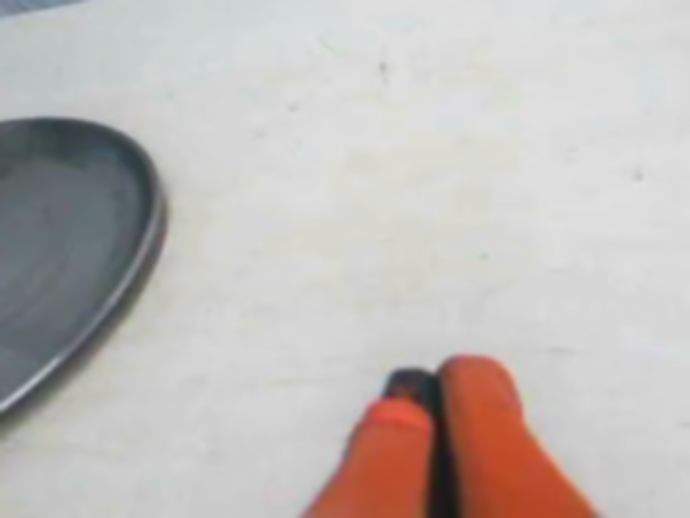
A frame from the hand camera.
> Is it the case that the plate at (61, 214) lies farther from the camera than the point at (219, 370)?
yes
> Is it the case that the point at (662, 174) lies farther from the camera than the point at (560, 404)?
yes
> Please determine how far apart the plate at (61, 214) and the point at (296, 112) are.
13.1 centimetres
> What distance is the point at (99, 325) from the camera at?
38.7 centimetres
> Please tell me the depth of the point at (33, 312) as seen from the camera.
41.3 centimetres
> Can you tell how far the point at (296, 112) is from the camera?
49.0 centimetres
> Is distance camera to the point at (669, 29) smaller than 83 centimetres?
yes
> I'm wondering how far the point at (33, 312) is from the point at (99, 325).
4.4 centimetres
